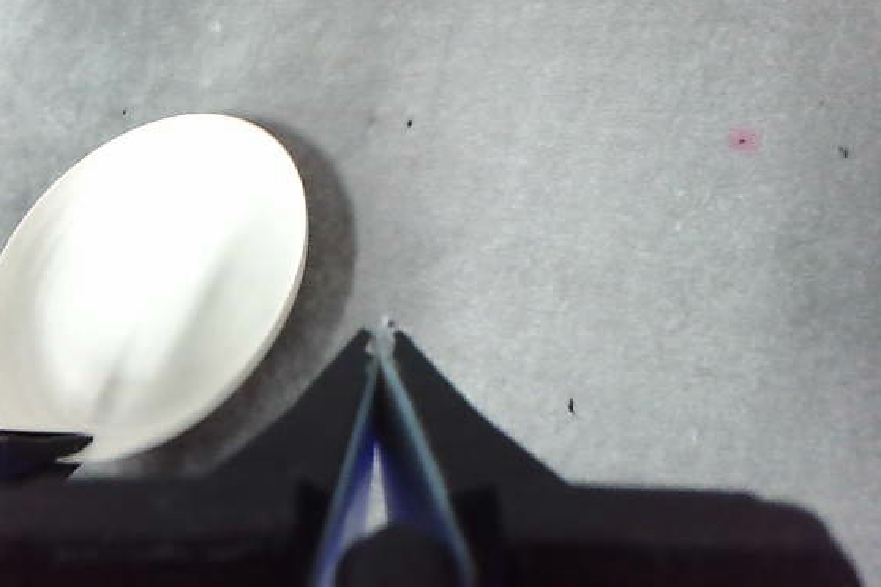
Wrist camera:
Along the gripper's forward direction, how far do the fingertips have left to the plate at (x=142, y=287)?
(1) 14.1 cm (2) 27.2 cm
(2)
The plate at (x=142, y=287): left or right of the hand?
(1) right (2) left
(2)
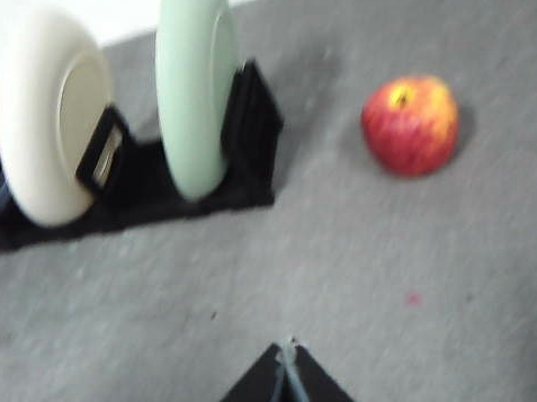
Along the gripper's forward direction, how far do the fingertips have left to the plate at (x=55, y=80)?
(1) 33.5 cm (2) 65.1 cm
(1)
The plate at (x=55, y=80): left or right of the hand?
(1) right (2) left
(2)
